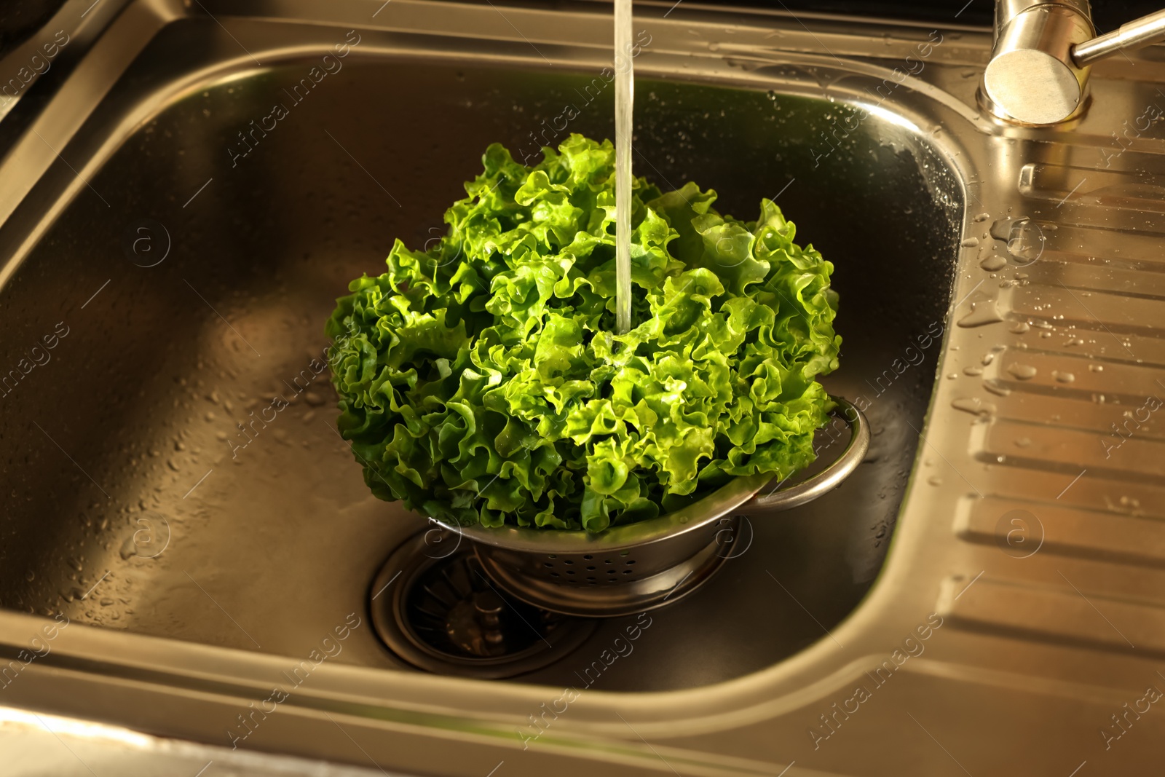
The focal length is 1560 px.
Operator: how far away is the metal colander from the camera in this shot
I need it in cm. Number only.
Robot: 72.3
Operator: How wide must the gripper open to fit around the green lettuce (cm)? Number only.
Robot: 23.4
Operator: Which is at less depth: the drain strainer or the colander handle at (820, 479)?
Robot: colander handle
